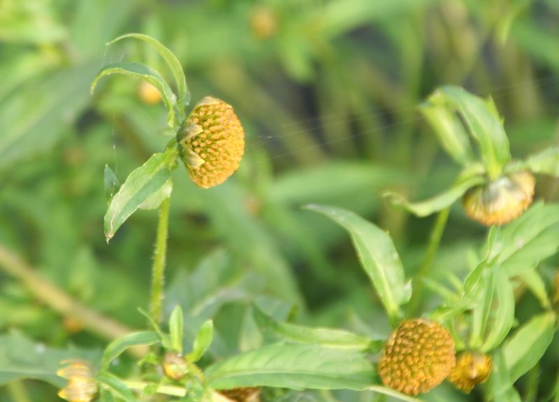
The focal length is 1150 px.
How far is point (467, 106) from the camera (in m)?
0.223
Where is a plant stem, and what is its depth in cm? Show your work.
Pixel: (160, 262)
Edge pixels: (156, 321), (167, 198)
Size in pixels = sqrt((167 - 156)^2 + (321 - 198)^2) = 123 px
True size ≈ 2.3 cm
Depth = focal length * true size / size in pixels = 1150 * 2.3 / 123 = 21.5 cm
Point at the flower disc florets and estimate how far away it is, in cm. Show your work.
Pixel: (211, 142)
Edge pixels: (209, 187), (214, 98)
Size in pixels = sqrt((214 - 209)^2 + (187 - 98)^2) = 89 px
True size ≈ 1.6 cm
Depth = focal length * true size / size in pixels = 1150 * 1.6 / 89 = 20.7 cm
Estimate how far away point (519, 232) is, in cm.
22.3
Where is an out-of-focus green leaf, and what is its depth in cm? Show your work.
Pixel: (294, 368)
Edge pixels: (206, 371), (372, 367)
Size in pixels = sqrt((372 - 206)^2 + (371 - 367)^2) = 166 px
True size ≈ 3.0 cm
Depth = focal length * true size / size in pixels = 1150 * 3.0 / 166 = 20.8 cm
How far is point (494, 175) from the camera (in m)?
0.227
